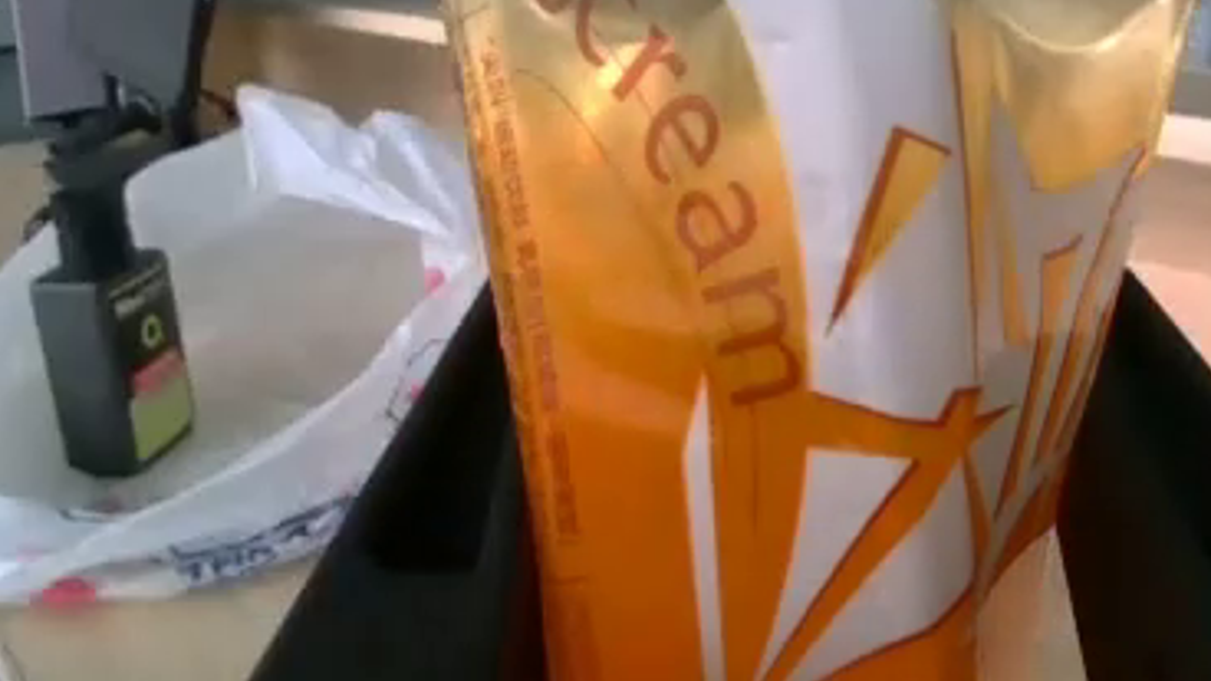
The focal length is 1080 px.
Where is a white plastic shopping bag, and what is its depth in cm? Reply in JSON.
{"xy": [241, 208], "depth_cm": 58.7}
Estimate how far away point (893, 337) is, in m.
0.076
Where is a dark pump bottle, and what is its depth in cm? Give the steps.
Position in the image: (103, 297)
Opposite edges: (80, 187), (137, 471)
Apparent size = √((137 - 80)² + (471 - 187)²) = 290 px
True size ≈ 12.9 cm
Depth = focal length × true size / apparent size = 1080 × 12.9 / 290 = 48.0 cm
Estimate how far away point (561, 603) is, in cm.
8.6
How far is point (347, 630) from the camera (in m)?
0.076
